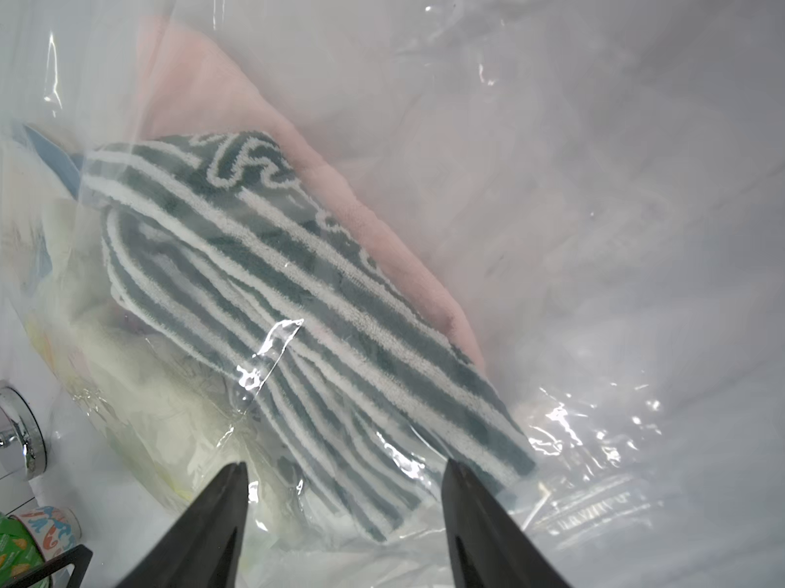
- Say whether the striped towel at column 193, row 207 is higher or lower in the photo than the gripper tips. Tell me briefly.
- In the photo, the striped towel at column 193, row 207 appears higher than the gripper tips.
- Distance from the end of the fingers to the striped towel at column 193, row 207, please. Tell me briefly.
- I estimate 5.2 inches.
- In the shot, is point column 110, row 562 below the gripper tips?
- Yes.
